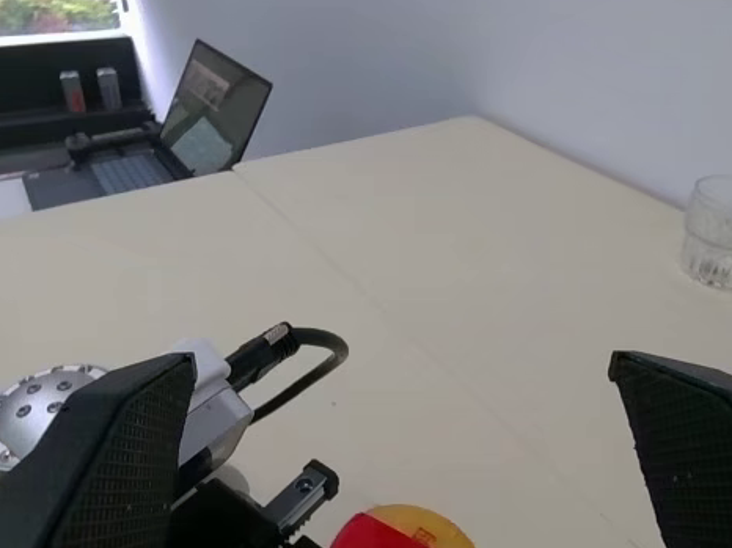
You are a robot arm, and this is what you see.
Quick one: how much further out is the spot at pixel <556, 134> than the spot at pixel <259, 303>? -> approximately 29.3 cm
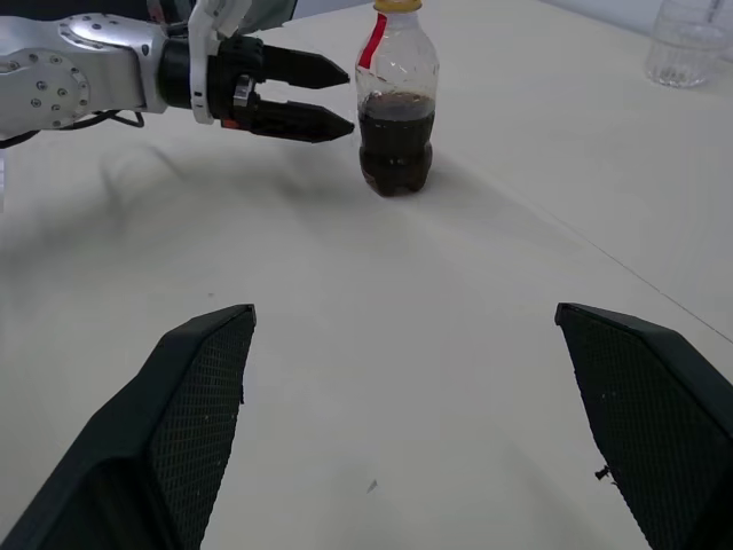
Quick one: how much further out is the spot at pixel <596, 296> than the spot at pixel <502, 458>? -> approximately 7.4 cm
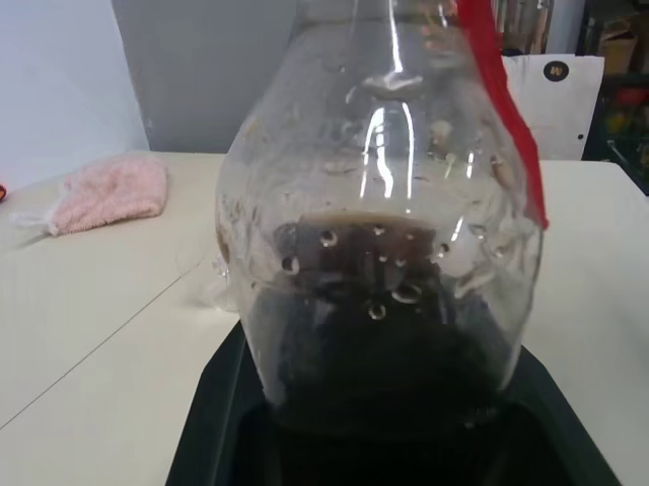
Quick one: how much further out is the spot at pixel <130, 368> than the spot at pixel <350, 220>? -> approximately 16.4 cm
